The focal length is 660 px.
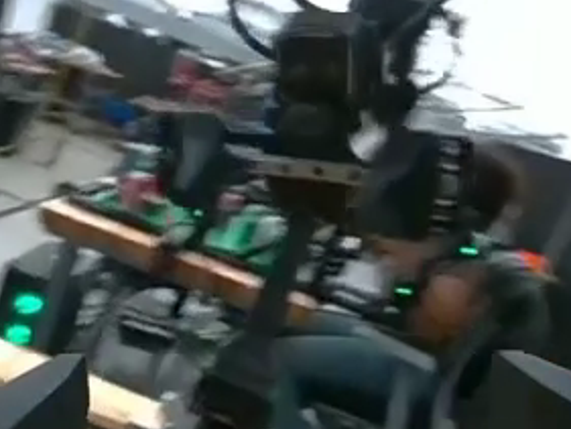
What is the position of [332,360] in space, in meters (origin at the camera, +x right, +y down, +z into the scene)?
(0.137, 0.437, 1.951)

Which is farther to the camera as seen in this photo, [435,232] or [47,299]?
[47,299]

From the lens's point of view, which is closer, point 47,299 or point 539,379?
point 539,379

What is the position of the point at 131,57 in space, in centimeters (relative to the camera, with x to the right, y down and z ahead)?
(-129.0, -129.4, 550.4)

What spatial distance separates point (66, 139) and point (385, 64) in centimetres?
556.1

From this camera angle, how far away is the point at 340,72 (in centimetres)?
38.8

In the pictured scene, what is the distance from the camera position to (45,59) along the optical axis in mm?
5441

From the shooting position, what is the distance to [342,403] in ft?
6.52

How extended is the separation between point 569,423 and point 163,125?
343 mm

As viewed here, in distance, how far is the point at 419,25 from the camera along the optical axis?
43.2 cm

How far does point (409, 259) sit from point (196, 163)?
65.04 inches

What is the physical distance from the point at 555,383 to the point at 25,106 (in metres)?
5.90

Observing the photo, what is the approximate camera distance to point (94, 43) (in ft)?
17.90

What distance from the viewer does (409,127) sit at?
0.36m

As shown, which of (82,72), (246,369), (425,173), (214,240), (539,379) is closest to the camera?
(539,379)

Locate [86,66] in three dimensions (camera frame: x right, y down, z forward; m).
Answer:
(-1.664, -1.231, 5.482)

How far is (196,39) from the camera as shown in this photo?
5468mm

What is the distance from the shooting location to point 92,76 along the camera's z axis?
550.0 centimetres

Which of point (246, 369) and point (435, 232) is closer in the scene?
point (435, 232)

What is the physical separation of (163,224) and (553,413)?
6.187 ft

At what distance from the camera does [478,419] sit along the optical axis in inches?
79.78

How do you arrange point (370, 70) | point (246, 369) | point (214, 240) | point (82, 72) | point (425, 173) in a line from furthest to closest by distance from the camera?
point (82, 72) > point (214, 240) > point (246, 369) > point (370, 70) > point (425, 173)

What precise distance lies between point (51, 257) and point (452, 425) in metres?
1.46
